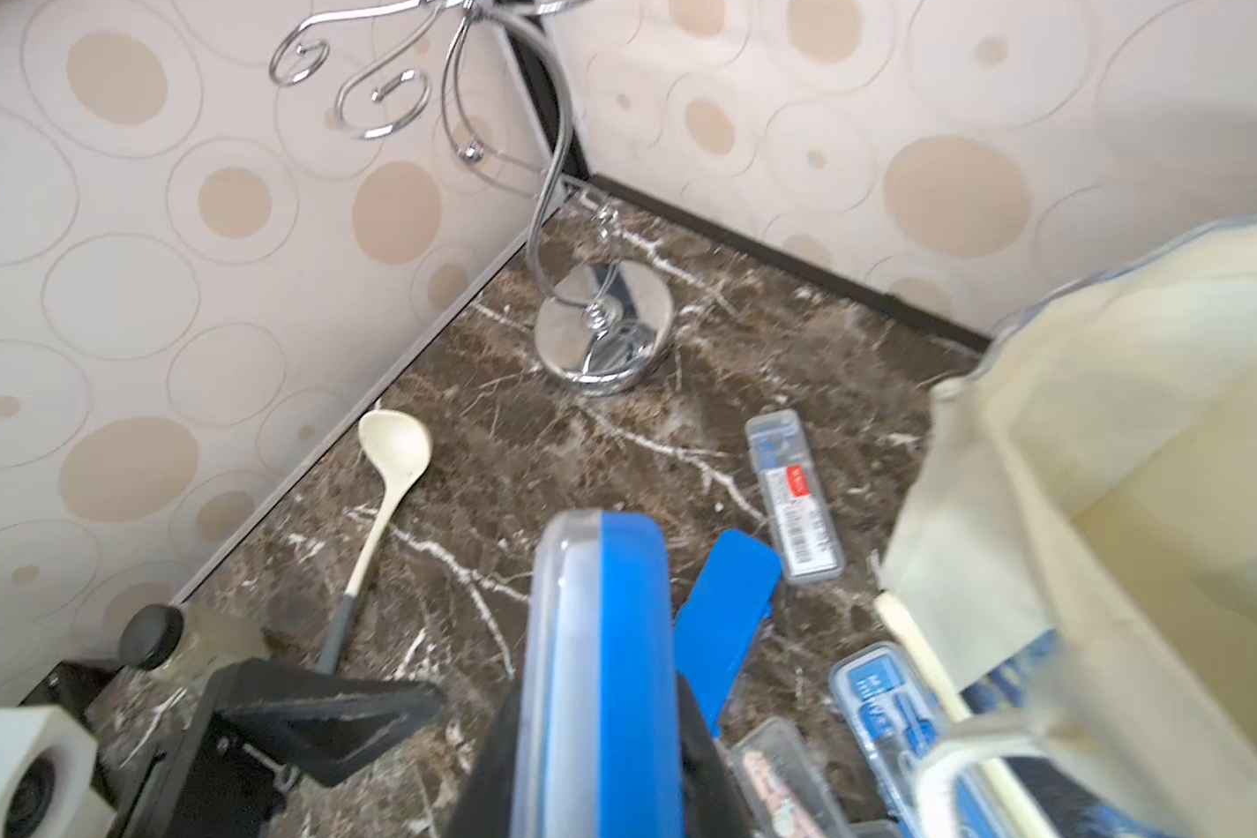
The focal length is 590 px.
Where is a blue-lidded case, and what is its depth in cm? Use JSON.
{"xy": [600, 811], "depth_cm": 7.3}
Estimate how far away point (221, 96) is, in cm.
47.0
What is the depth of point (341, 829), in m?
0.43
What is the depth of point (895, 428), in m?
0.47
